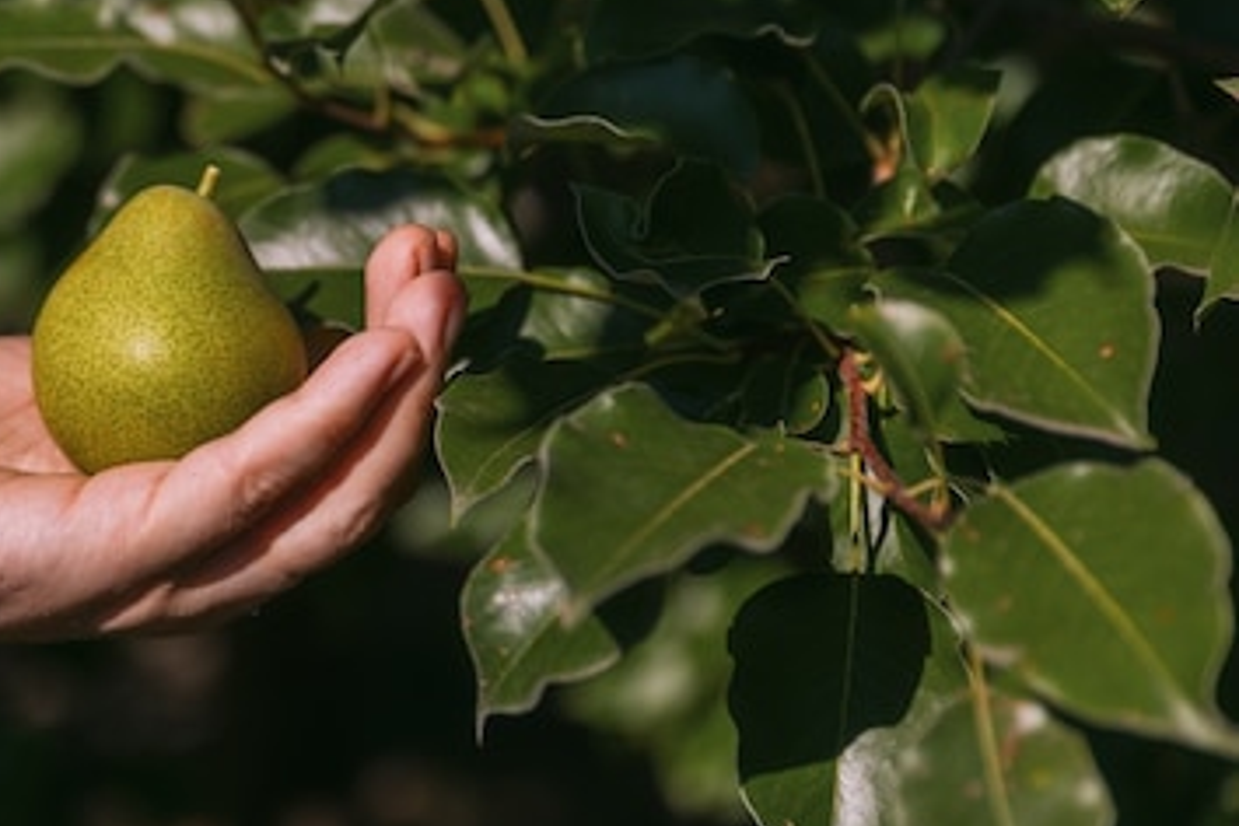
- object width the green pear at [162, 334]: 6 cm
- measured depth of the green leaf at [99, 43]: 96 cm
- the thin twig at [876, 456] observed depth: 77 cm
